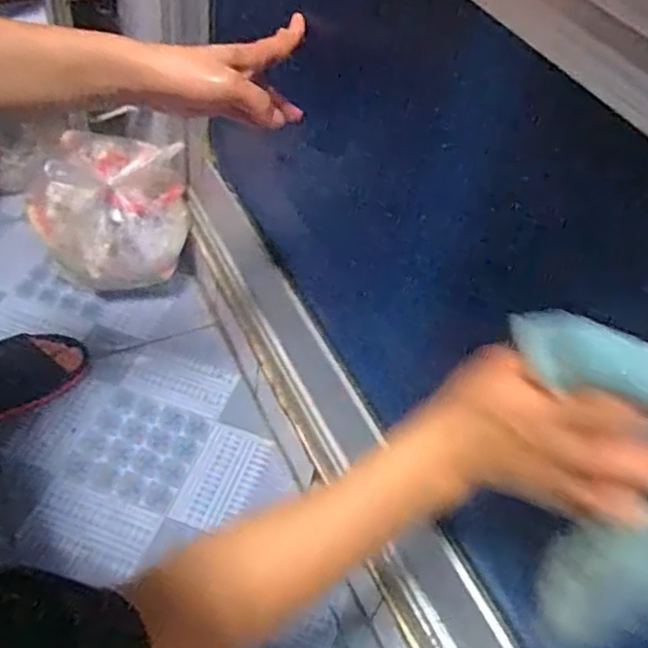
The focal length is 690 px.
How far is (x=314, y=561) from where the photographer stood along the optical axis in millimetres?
388

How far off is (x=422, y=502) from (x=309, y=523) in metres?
0.065

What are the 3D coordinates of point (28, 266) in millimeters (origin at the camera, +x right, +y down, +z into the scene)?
(-397, -78, 924)

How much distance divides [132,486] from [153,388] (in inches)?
5.17

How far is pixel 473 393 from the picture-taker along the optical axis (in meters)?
0.391

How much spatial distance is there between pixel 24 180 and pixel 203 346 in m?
0.376

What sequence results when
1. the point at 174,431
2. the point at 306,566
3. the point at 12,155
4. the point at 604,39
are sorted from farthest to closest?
the point at 12,155 > the point at 174,431 > the point at 306,566 > the point at 604,39

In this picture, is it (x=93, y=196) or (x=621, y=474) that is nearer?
(x=621, y=474)

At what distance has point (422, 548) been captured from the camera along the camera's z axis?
22.94 inches

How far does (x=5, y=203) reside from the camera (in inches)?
39.14

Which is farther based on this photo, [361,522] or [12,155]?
[12,155]

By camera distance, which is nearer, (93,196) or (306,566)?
(306,566)

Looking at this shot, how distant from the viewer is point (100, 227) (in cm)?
83.2

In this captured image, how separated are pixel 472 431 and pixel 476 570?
0.575ft

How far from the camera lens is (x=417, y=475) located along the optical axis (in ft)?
1.295

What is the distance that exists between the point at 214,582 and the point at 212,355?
1.666ft

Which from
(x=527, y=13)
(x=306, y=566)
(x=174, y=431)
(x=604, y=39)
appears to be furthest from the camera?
(x=174, y=431)

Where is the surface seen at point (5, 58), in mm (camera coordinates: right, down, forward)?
(-206, -172, 445)

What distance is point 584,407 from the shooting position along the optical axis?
34.5cm

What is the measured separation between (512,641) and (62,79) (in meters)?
0.498

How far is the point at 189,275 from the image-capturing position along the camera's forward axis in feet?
3.082

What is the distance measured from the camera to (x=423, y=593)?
0.588 metres

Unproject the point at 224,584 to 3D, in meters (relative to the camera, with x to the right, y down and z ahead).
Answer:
(-0.056, 0.146, 0.385)
